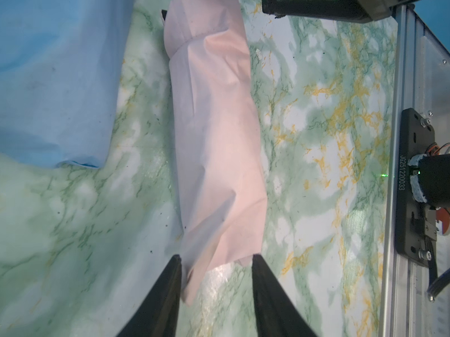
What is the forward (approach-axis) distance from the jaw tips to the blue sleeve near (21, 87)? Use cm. about 1.9 centimeters
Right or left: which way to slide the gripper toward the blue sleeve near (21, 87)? left
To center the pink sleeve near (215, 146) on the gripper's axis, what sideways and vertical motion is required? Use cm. right 0.1 centimeters / up 4.7 centimeters
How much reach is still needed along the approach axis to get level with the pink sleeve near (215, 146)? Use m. about 0.033 meters
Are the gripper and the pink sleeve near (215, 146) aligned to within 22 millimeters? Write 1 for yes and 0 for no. 0
